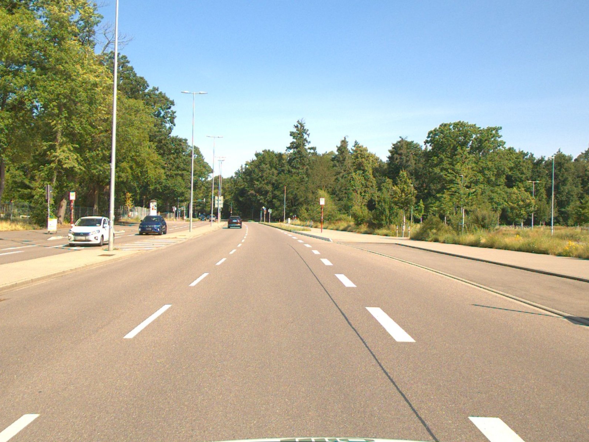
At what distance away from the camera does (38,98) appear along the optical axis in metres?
40.1

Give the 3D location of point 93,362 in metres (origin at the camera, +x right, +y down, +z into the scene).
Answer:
(-2.06, 1.39, 6.11)

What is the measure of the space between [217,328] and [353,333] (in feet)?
6.12

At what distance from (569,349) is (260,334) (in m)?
3.81

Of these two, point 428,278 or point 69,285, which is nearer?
point 69,285

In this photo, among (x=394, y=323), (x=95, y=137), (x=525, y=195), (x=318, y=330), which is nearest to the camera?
(x=318, y=330)

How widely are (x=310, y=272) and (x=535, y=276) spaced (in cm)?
590

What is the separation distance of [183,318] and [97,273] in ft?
25.3

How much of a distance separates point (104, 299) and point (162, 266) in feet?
23.3

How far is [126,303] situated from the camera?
10533 millimetres

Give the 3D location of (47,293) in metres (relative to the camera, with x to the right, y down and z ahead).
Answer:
(-4.90, 1.38, 11.82)

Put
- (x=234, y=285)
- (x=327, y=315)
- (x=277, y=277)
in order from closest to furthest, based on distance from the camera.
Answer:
(x=327, y=315), (x=234, y=285), (x=277, y=277)

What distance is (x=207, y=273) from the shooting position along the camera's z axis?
625 inches

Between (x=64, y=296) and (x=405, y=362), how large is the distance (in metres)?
7.43

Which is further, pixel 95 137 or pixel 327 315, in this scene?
pixel 95 137

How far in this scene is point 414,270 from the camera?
17.4 metres

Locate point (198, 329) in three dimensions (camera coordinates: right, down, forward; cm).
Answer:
(-128, 139, 796)

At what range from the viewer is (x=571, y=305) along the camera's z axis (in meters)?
10.5

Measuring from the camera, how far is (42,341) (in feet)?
23.7

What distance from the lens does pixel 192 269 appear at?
16998 mm

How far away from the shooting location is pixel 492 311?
9.96m

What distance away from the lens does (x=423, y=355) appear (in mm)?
6553

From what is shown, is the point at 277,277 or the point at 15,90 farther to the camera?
the point at 15,90
